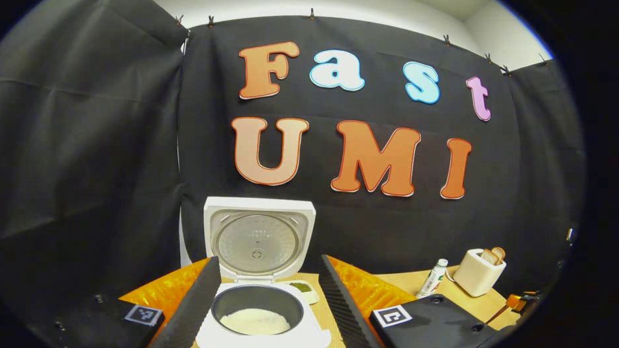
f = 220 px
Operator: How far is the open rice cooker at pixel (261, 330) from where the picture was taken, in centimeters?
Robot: 38.3 cm.
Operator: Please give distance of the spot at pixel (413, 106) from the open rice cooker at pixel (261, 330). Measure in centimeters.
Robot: 105.0 cm.
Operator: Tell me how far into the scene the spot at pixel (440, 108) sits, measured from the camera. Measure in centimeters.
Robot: 80.4 cm.
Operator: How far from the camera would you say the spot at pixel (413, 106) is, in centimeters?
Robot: 81.3 cm.
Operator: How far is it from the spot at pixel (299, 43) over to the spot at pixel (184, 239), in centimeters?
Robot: 126.6 cm.
